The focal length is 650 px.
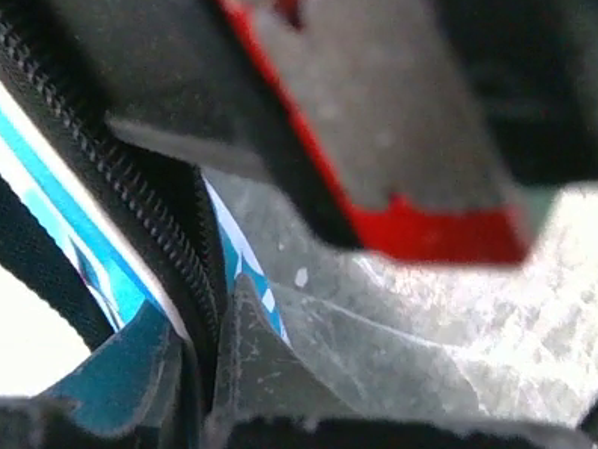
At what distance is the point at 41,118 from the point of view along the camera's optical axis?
8.8 cm

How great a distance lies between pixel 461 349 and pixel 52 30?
0.762ft

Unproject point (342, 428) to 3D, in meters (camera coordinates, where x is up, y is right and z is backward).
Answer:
(-0.011, 0.002, -0.035)

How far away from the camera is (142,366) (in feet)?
0.281

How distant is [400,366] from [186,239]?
0.638 ft

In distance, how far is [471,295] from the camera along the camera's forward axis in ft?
0.896

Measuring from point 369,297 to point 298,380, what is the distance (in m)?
0.191

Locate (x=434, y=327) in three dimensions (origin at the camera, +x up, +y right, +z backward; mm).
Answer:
(-42, 55, -276)

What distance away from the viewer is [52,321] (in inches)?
10.76

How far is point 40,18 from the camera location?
8.4 centimetres

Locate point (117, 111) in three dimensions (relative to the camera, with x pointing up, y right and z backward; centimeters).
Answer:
(1.6, -2.6, -8.9)

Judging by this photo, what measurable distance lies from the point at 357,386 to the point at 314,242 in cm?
6.6

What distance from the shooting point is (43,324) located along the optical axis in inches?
10.77

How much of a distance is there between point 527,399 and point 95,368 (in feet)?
0.794

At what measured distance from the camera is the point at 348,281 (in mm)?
270

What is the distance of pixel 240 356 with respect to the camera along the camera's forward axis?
0.091 metres

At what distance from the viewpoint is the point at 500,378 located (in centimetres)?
28.3
